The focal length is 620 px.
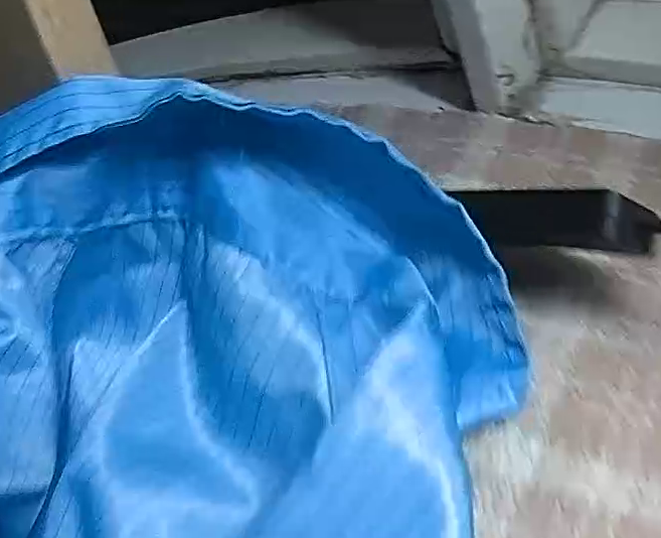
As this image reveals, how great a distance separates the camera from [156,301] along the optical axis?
0.15 m

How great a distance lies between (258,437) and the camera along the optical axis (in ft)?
0.41

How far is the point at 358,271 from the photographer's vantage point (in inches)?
5.30

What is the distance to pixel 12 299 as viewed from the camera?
13.3 centimetres

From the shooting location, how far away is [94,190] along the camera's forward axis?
143 mm

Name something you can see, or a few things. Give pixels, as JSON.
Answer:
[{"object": "black power strip", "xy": [558, 217]}]

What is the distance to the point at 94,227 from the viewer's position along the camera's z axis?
0.477ft

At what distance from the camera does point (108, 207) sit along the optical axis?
145 millimetres

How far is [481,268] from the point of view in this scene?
0.12m

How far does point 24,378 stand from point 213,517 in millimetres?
56

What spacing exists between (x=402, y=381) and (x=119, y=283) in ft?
0.24

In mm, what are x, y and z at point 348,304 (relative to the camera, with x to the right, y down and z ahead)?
(4, 8, 132)

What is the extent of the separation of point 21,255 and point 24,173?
0.064 feet

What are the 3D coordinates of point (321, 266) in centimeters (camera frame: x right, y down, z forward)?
(-0.2, -0.1, 13.5)
